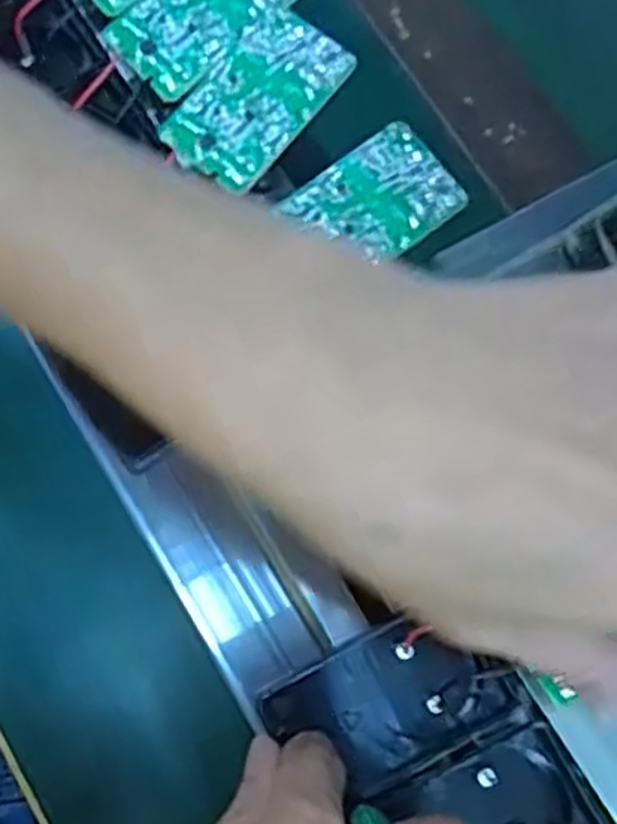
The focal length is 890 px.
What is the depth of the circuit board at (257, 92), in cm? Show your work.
Opposite edges: (312, 26), (188, 169)
True size ≈ 6.5 cm
Size in pixels = sqrt((312 - 188)^2 + (169 - 26)^2) = 189 px
Depth = focal length * true size / size in pixels = 890 * 6.5 / 189 = 30.6 cm
